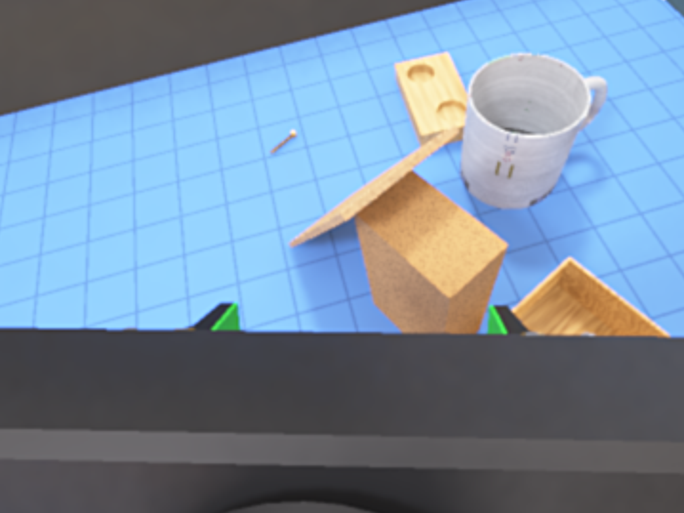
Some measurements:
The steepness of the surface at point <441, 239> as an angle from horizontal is 0 degrees.
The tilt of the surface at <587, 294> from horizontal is 89 degrees.
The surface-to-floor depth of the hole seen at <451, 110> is 0.008 m.
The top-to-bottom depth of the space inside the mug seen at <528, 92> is 0.085 m.
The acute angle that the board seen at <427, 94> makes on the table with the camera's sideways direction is 79 degrees.
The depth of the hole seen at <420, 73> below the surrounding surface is 0.011 m.
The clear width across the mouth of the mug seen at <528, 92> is 0.087 m.
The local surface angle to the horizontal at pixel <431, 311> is 90 degrees.
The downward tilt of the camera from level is 60 degrees.
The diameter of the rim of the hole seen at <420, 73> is 0.029 m.
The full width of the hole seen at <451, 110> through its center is 0.029 m.
